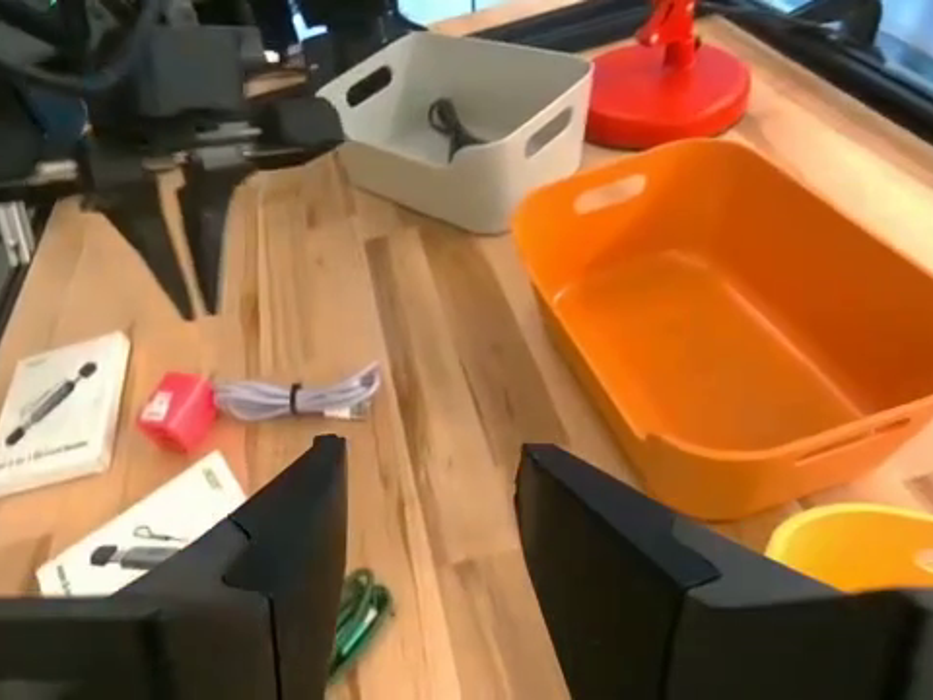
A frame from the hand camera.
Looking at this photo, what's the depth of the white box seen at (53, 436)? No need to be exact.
41 cm
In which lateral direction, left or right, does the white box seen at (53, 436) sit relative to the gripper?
left
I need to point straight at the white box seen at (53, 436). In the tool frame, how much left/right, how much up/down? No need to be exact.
left by 23 cm, then down by 14 cm
